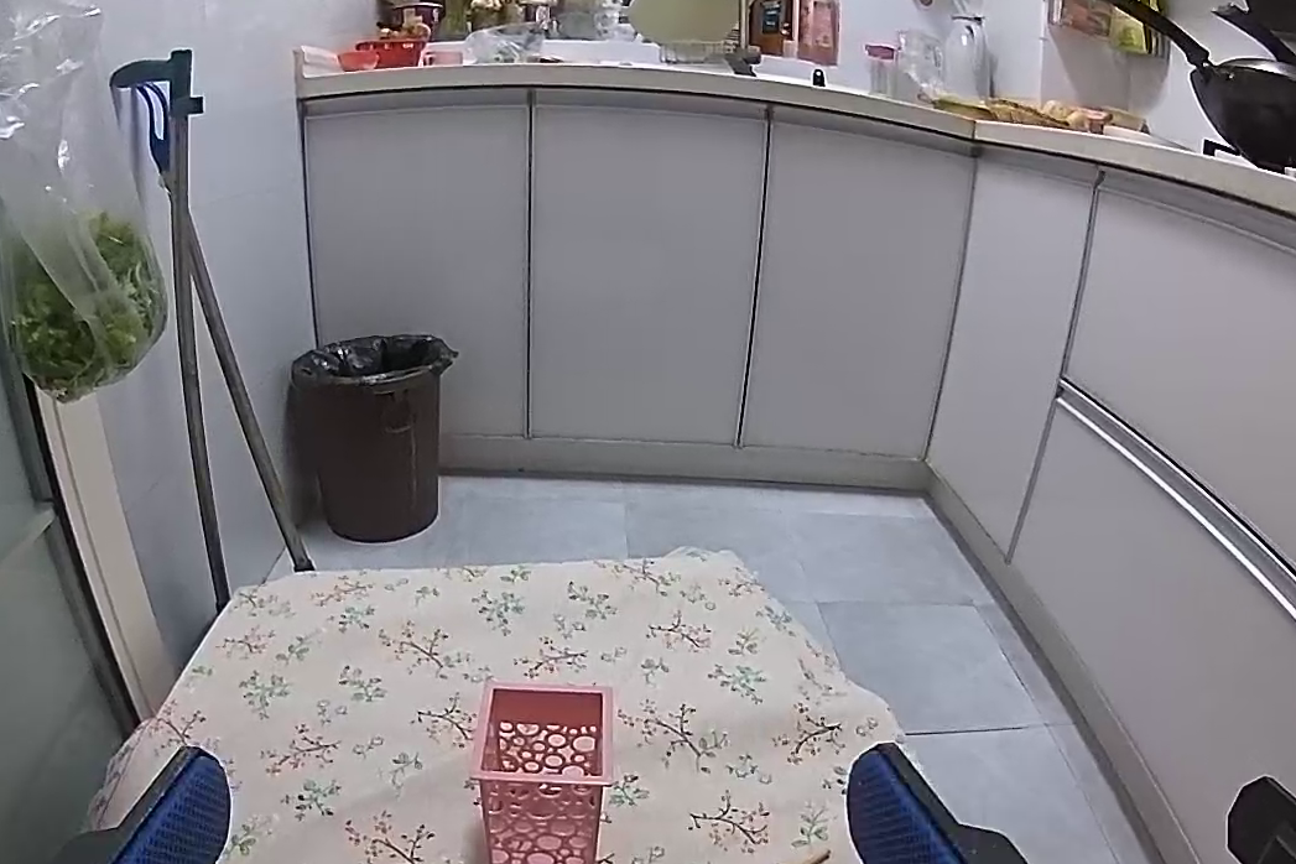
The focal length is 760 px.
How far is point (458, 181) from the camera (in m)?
1.209
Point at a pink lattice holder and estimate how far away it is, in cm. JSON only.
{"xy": [539, 738], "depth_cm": 46.9}
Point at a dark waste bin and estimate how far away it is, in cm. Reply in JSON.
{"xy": [367, 396], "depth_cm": 115.4}
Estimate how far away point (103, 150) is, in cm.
33.2
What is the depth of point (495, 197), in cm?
122.2
